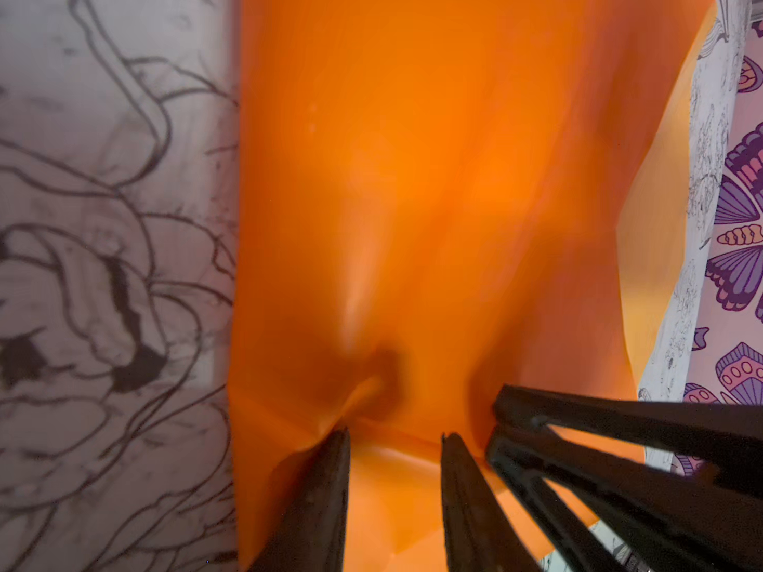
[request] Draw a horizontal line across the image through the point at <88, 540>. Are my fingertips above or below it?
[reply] above
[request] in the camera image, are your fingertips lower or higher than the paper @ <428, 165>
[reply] lower
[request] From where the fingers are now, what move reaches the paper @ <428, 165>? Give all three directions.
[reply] right 0.9 cm, up 6.7 cm, forward 2.4 cm
